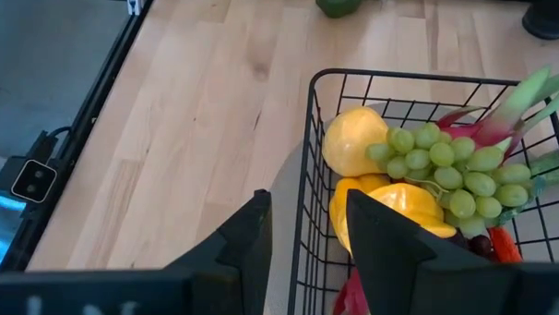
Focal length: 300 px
Of the two, the lemon at (x=352, y=140) and the spot at (x=105, y=66), which is closest to the camera?

the lemon at (x=352, y=140)

Which object, the spot at (x=266, y=157) or the spot at (x=429, y=18), has more distance to the camera?

the spot at (x=429, y=18)

Range to the spot at (x=540, y=93)? A rough figure will do.

26 cm

I want to know how far the spot at (x=372, y=46) is from the camera. A rough figure will do.

47 cm

Depth estimate for the spot at (x=86, y=72), please. A rough figure will do.

142 cm

distance the lemon at (x=352, y=140) and the spot at (x=429, y=18)
A rough figure will do.

35 cm

What's the length of the vector from the spot at (x=53, y=66) to the spot at (x=372, y=46)? A rough figure will do.

161 cm

